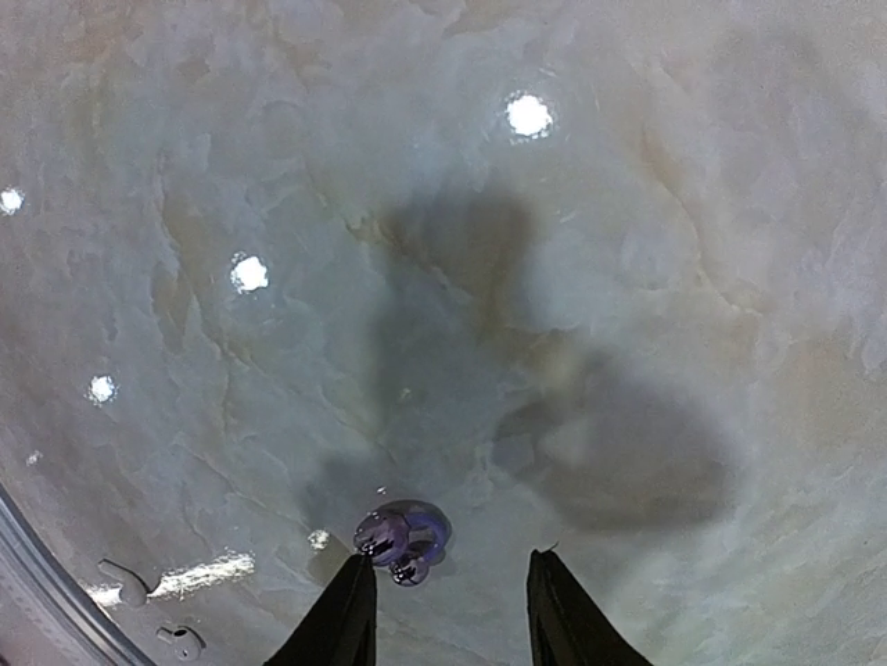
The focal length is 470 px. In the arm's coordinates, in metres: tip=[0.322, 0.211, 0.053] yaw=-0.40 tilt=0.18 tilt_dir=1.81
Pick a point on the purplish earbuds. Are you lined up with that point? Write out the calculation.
Purplish earbuds: at (402, 534)
Where the gripper would land: (465, 466)
Gap right in the image ≈ -0.019 m
Gap up in the image ≈ -0.022 m
Image right, in the arm's axes = (cos(yaw), sin(yaw)) = (cos(-0.40), sin(-0.40)) = (0.921, -0.389)
Image up, in the arm's axes = (-sin(yaw), cos(yaw)) = (0.389, 0.921)
Move = gap right × image right + gap up × image up = -0.019 × (0.921, -0.389) + (-0.022) × (0.389, 0.921) = (-0.026, -0.013) m
Goal = tip + move = (0.322, 0.211) + (-0.026, -0.013) = (0.296, 0.198) m
Length of the move = √((-0.026)² + (-0.013)²) = 0.029 m
Lined up (within 0.02 m)? 0.029 ≥ 0.02, so no
